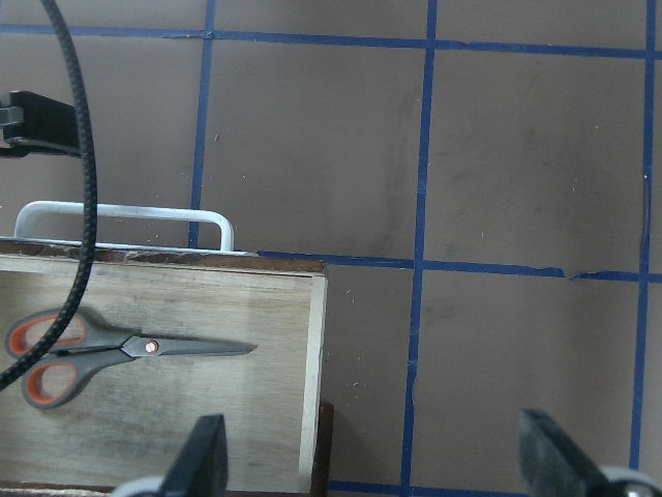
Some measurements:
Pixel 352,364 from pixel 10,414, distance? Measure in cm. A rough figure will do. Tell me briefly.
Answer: The distance of pixel 352,364 from pixel 10,414 is about 31 cm.
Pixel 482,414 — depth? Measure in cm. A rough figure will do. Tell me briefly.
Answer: The distance between the lens and pixel 482,414 is 50 cm.
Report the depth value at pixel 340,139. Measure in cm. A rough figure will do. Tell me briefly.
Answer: The distance from the camera to pixel 340,139 is 52 cm.
